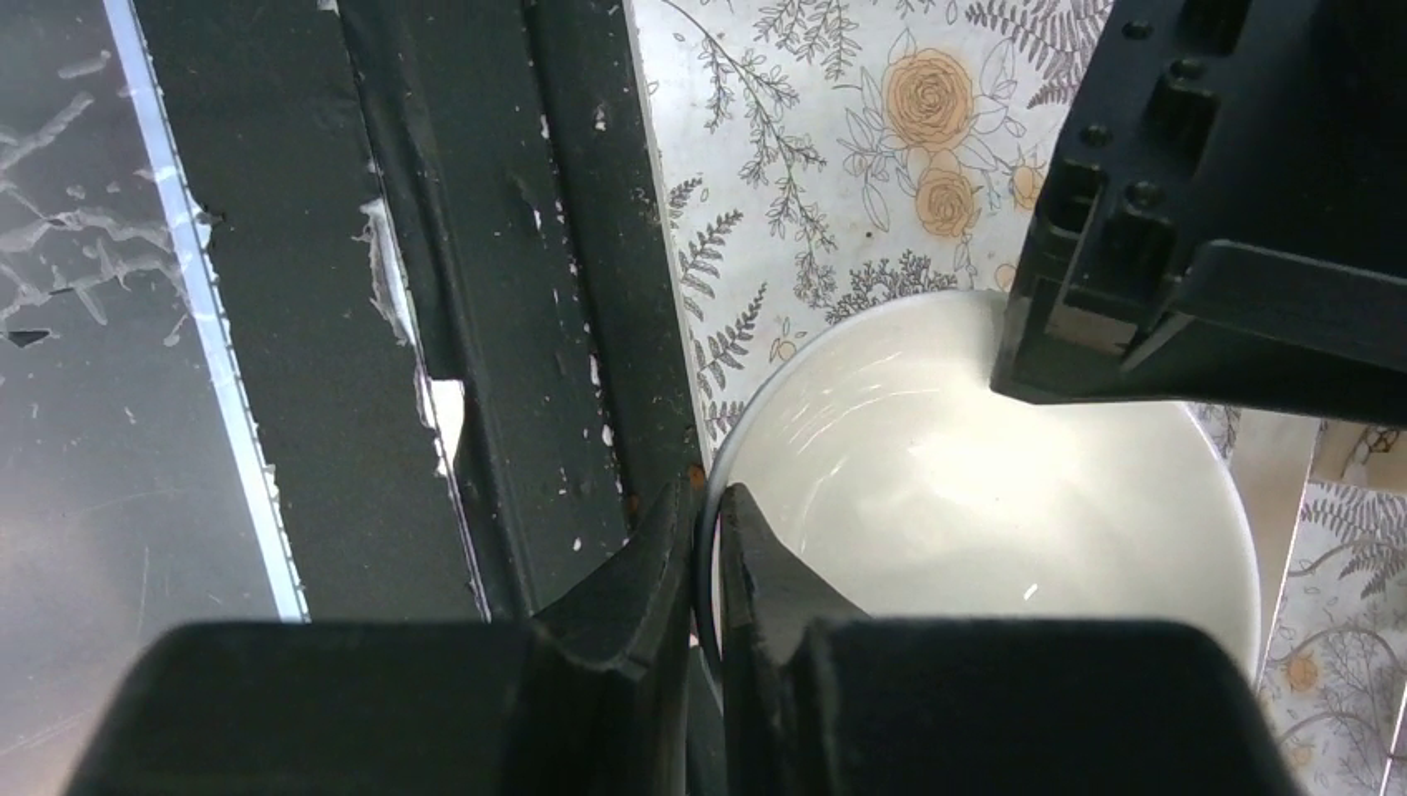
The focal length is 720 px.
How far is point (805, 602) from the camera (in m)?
0.083
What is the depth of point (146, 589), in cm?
24.4
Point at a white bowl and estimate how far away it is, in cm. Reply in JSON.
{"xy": [964, 501], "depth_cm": 18.2}
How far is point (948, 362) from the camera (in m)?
0.171
